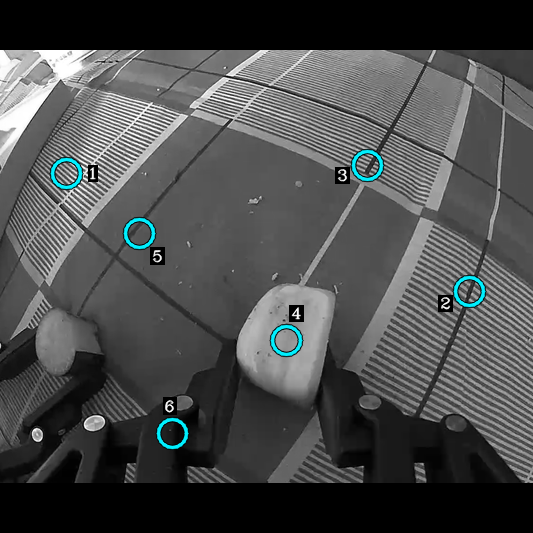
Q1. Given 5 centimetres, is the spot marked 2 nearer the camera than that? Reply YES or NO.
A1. NO

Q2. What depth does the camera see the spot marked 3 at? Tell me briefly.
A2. The camera is 15.0 centimetres from the spot marked 3.

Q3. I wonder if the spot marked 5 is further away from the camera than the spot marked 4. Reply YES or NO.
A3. YES

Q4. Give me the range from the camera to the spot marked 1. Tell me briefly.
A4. I'd say 17.8 centimetres.

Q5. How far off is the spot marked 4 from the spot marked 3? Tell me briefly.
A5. The distance is about 10.9 centimetres.

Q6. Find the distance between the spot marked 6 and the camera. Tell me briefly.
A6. Depth: 6.4 centimetres.

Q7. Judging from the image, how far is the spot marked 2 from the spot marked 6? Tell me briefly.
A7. About 13.9 centimetres.

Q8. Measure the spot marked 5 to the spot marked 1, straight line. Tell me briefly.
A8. Approximately 10.3 centimetres.

